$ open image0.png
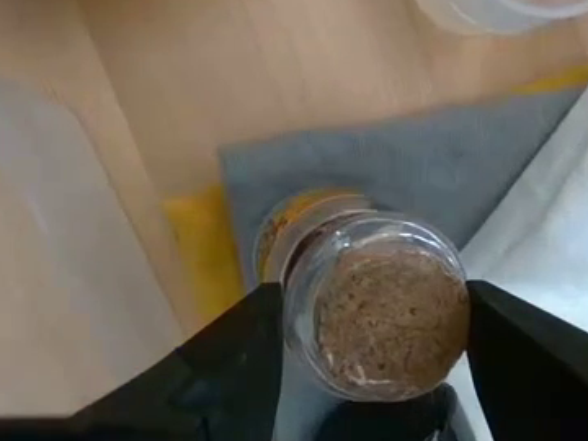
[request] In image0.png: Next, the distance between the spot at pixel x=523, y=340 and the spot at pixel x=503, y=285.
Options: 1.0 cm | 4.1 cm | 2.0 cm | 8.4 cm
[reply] 8.4 cm
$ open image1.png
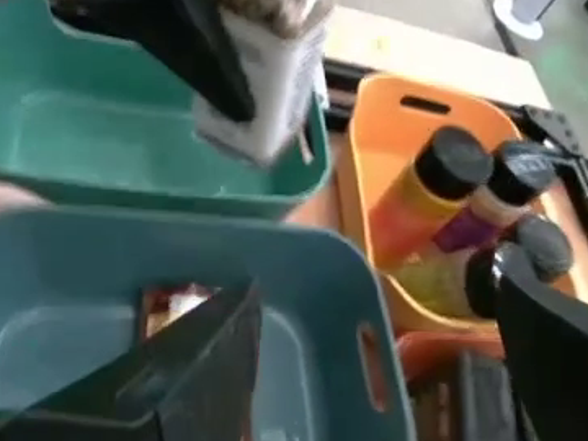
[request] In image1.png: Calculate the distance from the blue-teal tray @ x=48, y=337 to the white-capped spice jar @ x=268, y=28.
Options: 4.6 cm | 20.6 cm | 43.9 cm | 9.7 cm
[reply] 20.6 cm
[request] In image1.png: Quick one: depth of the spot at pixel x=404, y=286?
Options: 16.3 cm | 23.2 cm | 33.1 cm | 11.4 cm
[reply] 33.1 cm
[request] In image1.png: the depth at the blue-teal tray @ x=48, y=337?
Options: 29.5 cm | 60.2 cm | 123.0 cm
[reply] 29.5 cm
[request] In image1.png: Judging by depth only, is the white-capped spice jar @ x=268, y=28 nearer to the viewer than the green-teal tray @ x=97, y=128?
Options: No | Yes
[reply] Yes
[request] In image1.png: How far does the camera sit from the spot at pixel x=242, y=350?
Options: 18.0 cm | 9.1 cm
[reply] 9.1 cm
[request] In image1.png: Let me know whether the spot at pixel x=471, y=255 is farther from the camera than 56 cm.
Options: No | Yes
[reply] No
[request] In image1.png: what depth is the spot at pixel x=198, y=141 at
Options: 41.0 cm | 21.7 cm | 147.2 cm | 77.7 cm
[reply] 41.0 cm
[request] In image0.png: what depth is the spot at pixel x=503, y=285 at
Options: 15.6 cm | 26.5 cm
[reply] 15.6 cm
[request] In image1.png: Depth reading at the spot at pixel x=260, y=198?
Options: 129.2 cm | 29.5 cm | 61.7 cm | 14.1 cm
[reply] 29.5 cm
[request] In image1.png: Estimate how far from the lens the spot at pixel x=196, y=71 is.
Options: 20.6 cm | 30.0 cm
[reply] 20.6 cm
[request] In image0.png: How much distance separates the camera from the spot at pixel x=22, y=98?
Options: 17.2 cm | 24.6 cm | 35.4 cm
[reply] 17.2 cm
